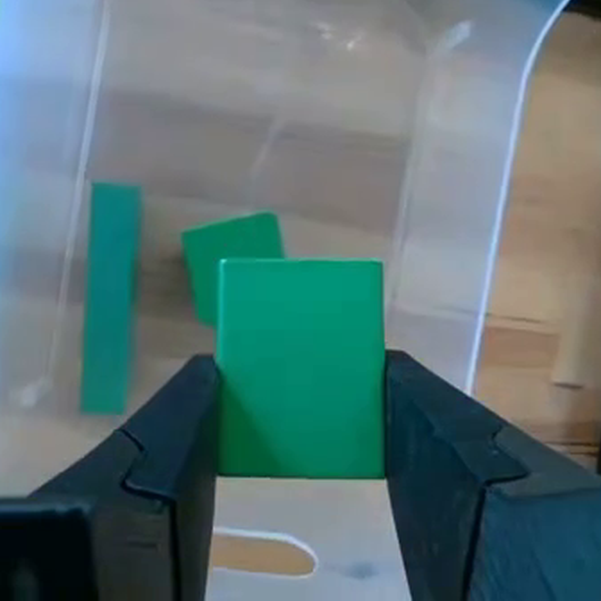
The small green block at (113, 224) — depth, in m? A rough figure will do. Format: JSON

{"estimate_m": 0.18}

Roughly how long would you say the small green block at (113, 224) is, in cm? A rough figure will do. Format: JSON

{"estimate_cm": 7}

